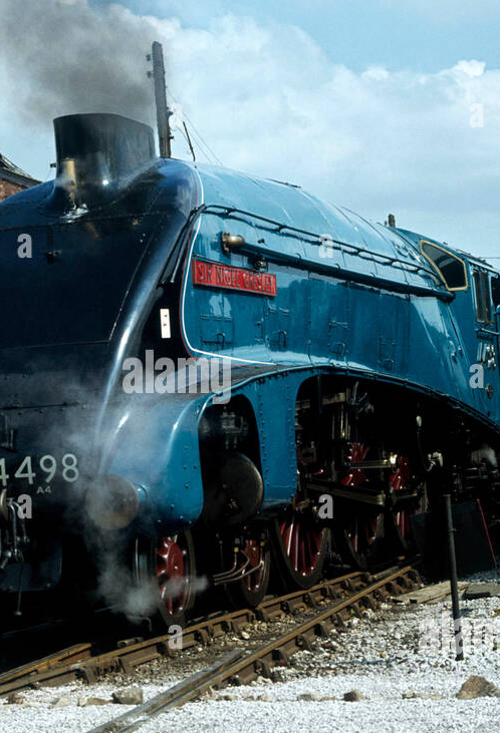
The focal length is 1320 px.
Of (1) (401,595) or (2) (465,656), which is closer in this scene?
(2) (465,656)

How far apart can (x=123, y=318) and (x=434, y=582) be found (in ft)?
20.1

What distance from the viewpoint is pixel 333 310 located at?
39.8ft

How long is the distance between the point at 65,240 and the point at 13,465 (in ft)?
5.72

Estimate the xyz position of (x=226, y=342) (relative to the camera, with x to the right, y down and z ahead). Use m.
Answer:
(-0.18, -0.18, 10.05)

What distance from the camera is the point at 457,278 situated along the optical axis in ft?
52.9

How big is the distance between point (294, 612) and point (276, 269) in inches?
113

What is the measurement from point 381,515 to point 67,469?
605 cm

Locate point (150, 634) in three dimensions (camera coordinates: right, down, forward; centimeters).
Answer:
(-75, 203, 987)

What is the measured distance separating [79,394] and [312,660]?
246 centimetres

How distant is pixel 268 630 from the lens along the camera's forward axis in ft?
33.4

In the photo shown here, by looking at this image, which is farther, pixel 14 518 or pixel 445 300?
pixel 445 300

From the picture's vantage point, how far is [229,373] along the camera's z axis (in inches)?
372

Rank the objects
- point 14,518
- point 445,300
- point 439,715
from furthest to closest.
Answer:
point 445,300, point 14,518, point 439,715

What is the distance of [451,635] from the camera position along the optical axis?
991 centimetres

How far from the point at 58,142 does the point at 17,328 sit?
161cm

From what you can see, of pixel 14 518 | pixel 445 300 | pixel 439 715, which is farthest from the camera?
pixel 445 300

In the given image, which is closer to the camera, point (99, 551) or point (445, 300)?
point (99, 551)

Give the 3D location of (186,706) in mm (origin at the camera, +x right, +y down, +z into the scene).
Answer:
(-361, 1933, 7410)

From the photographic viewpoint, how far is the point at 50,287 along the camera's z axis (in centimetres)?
932

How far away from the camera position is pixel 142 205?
953 centimetres

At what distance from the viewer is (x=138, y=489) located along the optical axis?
26.9 ft

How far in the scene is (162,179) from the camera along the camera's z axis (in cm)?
968
